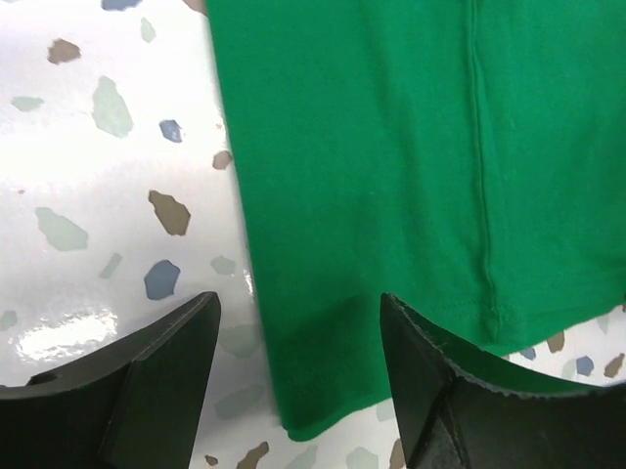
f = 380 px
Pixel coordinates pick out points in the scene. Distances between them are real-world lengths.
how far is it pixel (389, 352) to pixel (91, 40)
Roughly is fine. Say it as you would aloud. Fifteen centimetres
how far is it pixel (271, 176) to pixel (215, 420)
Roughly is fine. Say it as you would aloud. Ten centimetres
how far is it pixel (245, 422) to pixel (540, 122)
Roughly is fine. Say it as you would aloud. Twenty-one centimetres
